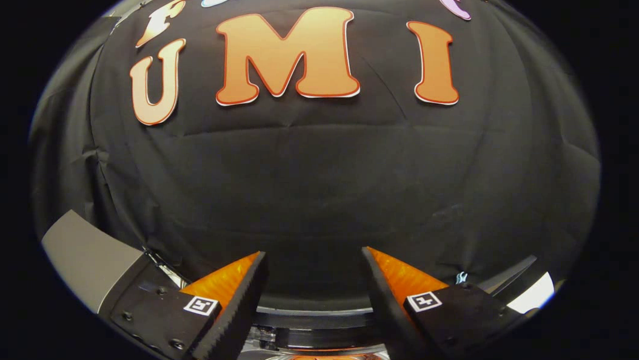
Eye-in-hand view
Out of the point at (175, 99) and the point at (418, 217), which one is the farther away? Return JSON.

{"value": "point at (418, 217)"}

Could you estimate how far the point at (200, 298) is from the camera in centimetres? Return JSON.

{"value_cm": 6.7}

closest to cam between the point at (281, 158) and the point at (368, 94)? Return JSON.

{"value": "point at (368, 94)"}

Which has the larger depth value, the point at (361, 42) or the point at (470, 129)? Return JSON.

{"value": "point at (470, 129)"}

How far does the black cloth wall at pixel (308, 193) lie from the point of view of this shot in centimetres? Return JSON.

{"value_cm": 56.3}

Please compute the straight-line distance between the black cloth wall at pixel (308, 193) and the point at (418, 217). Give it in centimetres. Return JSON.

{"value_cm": 38.1}

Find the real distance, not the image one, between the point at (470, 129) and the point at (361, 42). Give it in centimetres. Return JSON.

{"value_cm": 43.9}

